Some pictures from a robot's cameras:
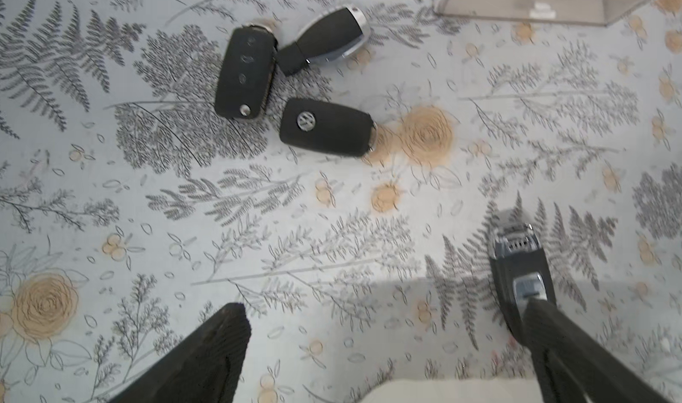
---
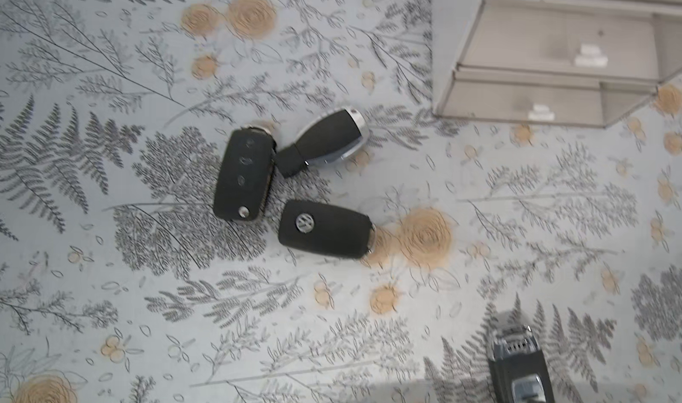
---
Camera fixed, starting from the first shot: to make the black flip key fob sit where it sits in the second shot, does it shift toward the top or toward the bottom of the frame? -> Toward the bottom.
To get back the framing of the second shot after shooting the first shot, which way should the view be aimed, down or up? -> Up.
